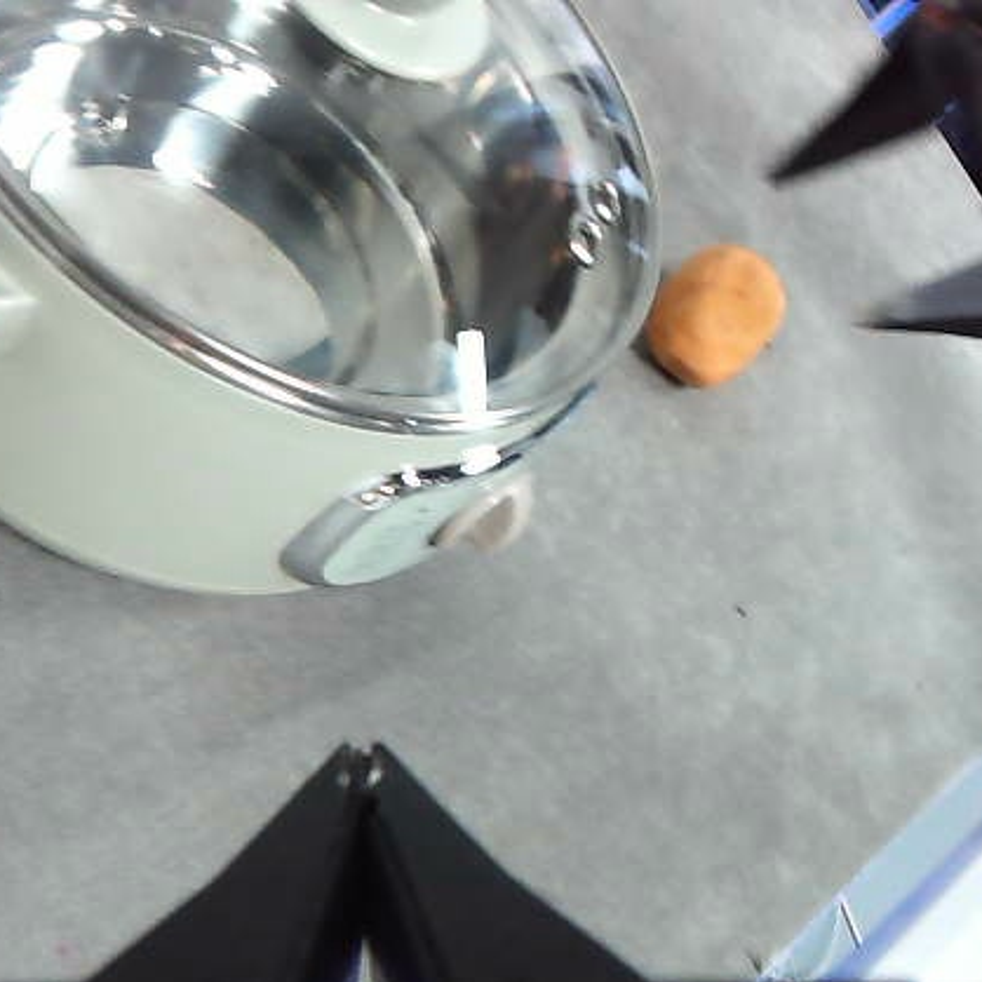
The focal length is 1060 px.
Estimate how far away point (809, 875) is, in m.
0.473
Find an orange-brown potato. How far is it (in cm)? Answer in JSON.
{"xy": [722, 306], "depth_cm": 53.4}
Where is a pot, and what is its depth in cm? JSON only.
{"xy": [236, 292], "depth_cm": 42.6}
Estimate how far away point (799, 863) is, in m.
0.472
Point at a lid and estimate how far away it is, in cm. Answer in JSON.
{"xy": [372, 210], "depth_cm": 42.0}
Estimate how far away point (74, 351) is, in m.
0.259
